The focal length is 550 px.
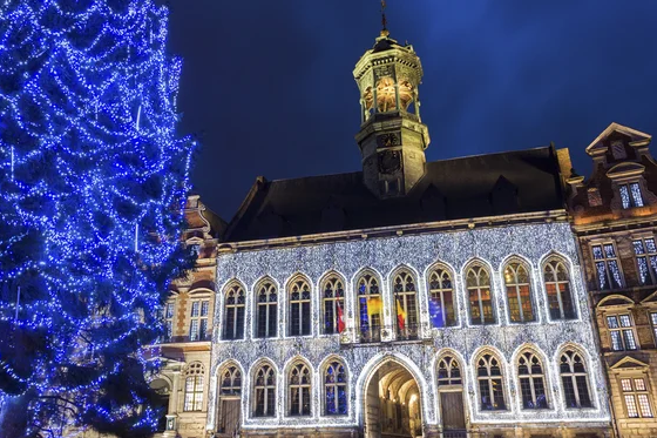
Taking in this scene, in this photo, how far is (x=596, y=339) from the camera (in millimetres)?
22427

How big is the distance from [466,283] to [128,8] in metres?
17.5

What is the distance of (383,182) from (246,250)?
26.3 ft

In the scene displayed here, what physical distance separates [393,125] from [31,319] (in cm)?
2200

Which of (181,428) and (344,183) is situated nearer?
(181,428)

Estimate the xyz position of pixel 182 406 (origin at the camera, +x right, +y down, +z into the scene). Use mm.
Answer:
(-6818, 8762, 25525)

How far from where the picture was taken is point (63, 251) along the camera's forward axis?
39.3ft

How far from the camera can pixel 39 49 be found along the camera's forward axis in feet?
40.6

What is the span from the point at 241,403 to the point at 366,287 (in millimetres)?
7887

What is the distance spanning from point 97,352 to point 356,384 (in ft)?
43.4

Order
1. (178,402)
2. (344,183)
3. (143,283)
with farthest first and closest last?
1. (344,183)
2. (178,402)
3. (143,283)

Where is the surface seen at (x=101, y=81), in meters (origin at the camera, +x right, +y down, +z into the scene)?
(-5.77, -3.49, 13.82)

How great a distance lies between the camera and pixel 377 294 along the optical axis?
1008 inches

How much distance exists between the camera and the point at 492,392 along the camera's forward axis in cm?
2307

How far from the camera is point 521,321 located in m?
23.6

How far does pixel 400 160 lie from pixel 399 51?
6.79 m

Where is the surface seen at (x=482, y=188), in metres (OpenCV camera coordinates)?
(7.62, -1.51, 27.20)

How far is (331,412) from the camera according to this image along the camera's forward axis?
24395 millimetres

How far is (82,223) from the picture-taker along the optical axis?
41.2 feet

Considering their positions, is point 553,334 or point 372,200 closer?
point 553,334

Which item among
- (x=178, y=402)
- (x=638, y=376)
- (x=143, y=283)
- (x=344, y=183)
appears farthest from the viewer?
(x=344, y=183)

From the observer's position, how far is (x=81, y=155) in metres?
12.4
